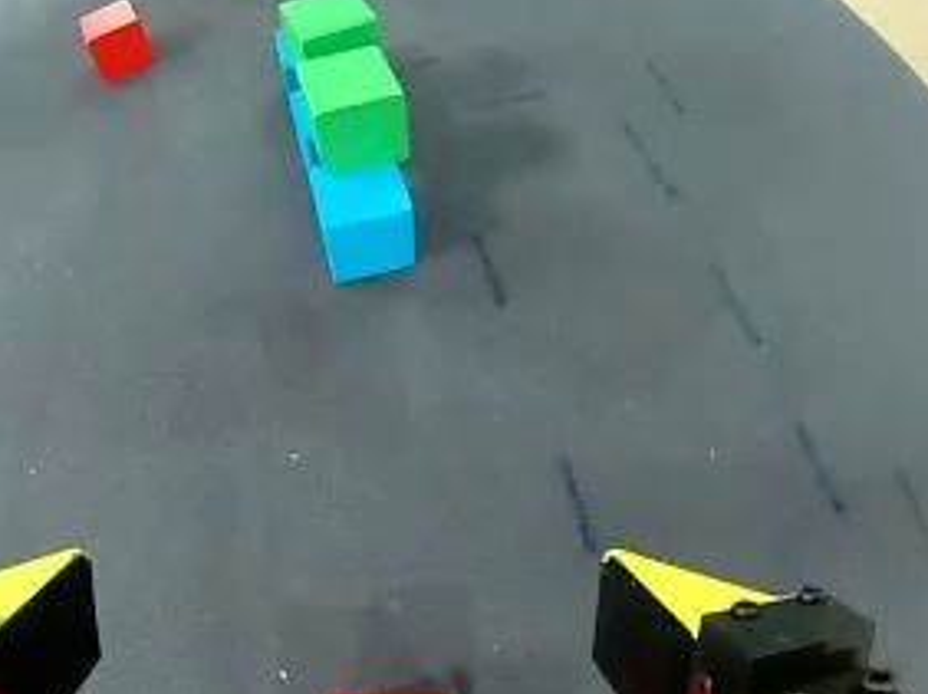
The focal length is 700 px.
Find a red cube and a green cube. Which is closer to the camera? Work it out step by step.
Red cube: at (110, 31), depth ≈ 31.1 cm
Green cube: at (353, 93), depth ≈ 21.4 cm
Comparison: 21.4 < 31.1
Answer: green cube
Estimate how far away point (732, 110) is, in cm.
28.0
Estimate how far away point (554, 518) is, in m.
0.192
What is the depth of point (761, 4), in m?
0.330
